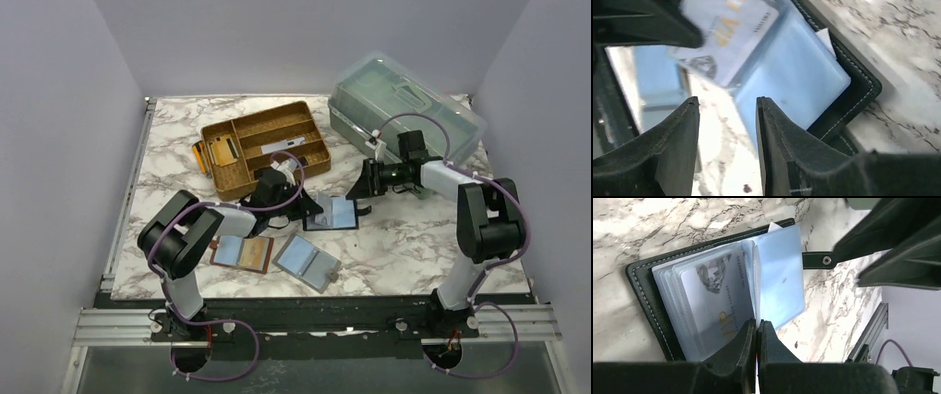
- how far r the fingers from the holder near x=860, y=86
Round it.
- Approximately 7 centimetres.
